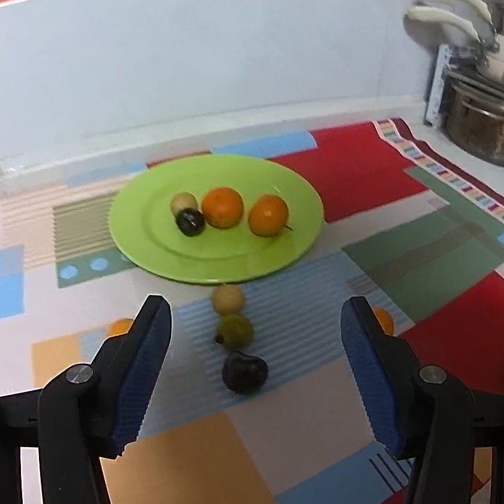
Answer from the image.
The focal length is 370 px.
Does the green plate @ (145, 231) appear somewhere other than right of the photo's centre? Yes.
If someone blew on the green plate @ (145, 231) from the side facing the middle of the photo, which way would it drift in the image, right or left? Left.
